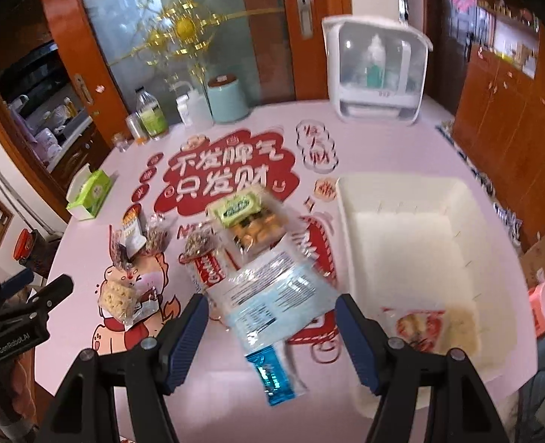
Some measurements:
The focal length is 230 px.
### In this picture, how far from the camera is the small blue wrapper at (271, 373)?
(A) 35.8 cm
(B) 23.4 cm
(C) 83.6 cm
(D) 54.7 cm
(B) 23.4 cm

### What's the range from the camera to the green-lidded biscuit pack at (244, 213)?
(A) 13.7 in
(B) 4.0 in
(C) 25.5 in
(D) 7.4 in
(A) 13.7 in

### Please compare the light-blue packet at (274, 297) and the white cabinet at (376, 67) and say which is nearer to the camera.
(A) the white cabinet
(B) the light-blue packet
(B) the light-blue packet

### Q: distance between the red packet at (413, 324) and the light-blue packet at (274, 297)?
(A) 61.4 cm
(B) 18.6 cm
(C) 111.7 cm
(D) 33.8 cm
(B) 18.6 cm

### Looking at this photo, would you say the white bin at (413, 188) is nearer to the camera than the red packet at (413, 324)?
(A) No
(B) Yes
(A) No

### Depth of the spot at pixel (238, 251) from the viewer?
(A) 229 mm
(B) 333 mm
(B) 333 mm

